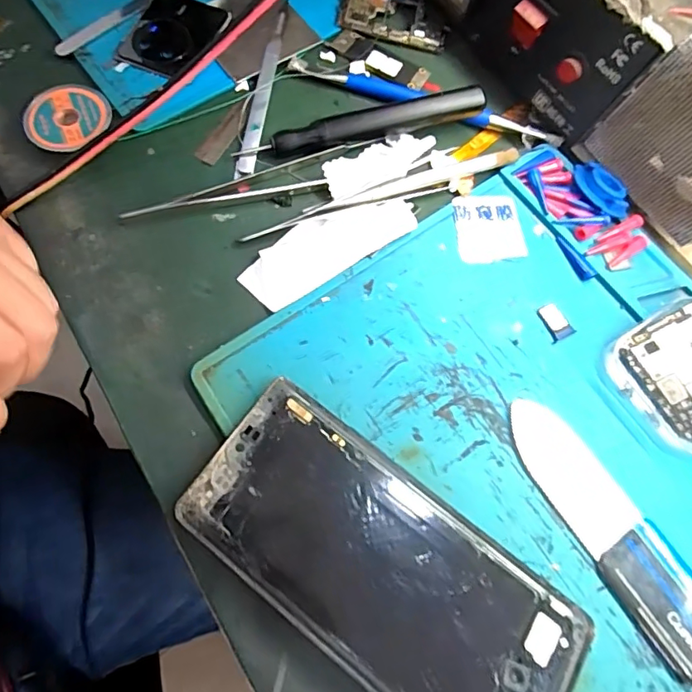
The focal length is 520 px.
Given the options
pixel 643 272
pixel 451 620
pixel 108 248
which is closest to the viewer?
pixel 451 620

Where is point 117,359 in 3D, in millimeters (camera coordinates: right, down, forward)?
(-111, 5, 244)

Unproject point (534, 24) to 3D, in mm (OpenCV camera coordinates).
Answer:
(101, -174, 267)

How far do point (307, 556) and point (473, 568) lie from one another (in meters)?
0.07

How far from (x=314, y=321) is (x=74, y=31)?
0.23 metres

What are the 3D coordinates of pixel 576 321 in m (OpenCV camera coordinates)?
(0.118, -0.015, 0.284)

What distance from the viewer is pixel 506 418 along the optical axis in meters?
0.27

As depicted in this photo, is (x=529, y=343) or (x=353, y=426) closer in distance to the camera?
(x=353, y=426)

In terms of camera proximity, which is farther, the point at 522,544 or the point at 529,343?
the point at 529,343

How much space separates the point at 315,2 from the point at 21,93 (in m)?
0.19

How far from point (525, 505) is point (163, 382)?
0.572ft

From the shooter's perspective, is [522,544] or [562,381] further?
[562,381]

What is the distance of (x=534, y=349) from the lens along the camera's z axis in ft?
0.91

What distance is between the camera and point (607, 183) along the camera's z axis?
0.29 m

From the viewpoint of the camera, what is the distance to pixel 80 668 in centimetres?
42.6

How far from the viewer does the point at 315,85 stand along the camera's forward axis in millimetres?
298

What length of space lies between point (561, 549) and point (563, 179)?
0.19 m

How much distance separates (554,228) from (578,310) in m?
0.05

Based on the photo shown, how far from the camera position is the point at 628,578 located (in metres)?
0.25

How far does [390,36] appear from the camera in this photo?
31.5 centimetres

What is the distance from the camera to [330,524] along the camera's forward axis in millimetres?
231

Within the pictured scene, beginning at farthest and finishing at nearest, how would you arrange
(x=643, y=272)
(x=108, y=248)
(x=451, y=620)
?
1. (x=643, y=272)
2. (x=108, y=248)
3. (x=451, y=620)

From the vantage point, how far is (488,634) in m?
0.23
